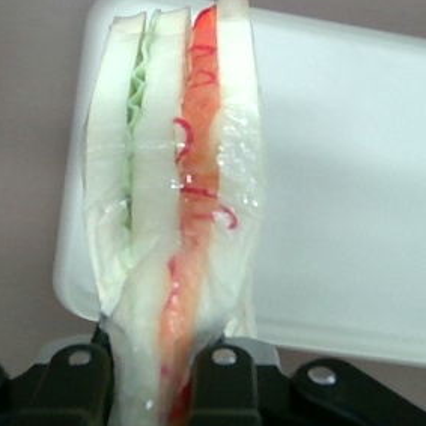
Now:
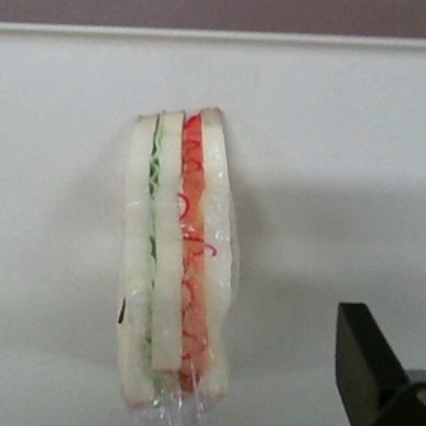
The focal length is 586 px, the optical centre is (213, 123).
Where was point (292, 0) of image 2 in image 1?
[422, 12]
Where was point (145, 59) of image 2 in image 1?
[314, 40]
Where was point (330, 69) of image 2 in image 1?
out of view
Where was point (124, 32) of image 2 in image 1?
[303, 19]
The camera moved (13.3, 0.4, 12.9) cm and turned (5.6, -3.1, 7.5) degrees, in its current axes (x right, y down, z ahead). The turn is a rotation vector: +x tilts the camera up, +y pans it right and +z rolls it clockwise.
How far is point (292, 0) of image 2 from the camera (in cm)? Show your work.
In image 1: (422, 12)
Lens distortion: small
Corrected for the turn = (422, 12) rotated by (-5.6, 3.1, -7.5) degrees = (442, 40)
Parallax in x = 442 - 292 = 150 px
Pixels from centre = 442 - 213 = 229 px
Depth = (focal length * move right - pixels from centre * move ahead) / parallax = (586 * 13.3 - 229 * 12.9) / 150 = (7793.8 - 2954.1) / 150 = 4839.7 / 150 = 32.3 cm
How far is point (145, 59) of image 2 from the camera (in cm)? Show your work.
In image 1: (314, 40)
Lens distortion: small
Corrected for the turn = (314, 40) rotated by (-5.6, 3.1, -7.5) degrees = (338, 83)
Parallax in x = 338 - 145 = 193 px
Pixels from centre = 338 - 213 = 125 px
Depth = (focal length * move right - pixels from centre * move ahead) / parallax = (586 * 13.3 - 125 * 12.9) / 193 = (7793.8 - 1612.5) / 193 = 6181.3 / 193 = 32.0 cm
